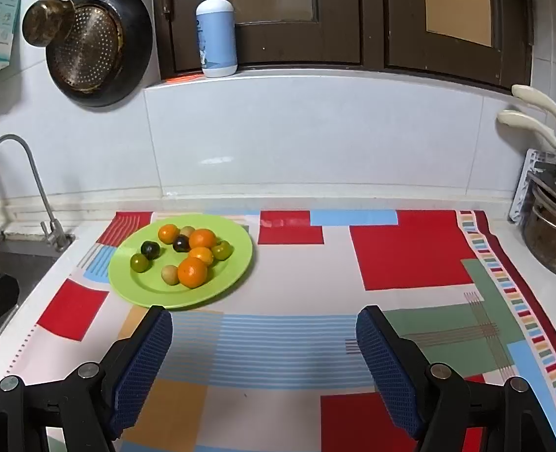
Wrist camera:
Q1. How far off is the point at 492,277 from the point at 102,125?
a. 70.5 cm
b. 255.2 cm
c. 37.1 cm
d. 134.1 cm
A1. a

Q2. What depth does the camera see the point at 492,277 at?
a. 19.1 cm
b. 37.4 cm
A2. b

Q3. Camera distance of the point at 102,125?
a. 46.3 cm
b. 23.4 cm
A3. a

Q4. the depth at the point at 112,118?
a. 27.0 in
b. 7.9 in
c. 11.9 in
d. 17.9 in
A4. d

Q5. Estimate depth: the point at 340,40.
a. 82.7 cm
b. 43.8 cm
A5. b

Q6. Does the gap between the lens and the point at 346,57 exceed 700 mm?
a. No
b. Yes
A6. a

